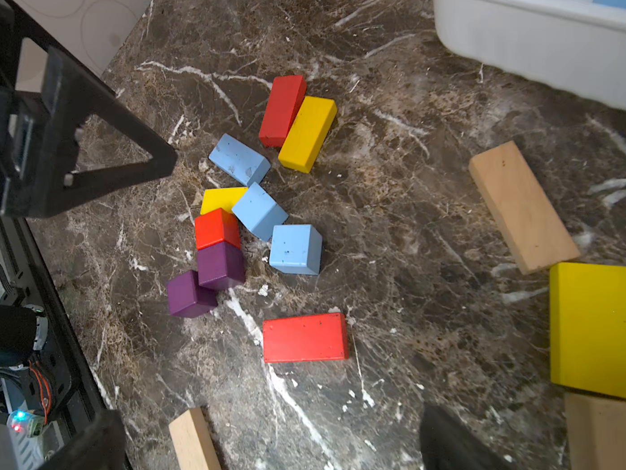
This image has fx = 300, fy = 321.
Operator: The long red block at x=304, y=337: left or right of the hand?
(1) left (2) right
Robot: 2
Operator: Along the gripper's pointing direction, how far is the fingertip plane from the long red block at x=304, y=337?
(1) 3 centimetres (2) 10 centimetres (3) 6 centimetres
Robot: 2
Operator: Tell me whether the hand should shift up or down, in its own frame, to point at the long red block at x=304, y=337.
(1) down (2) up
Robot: 1
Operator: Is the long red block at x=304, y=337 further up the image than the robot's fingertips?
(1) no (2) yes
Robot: 2
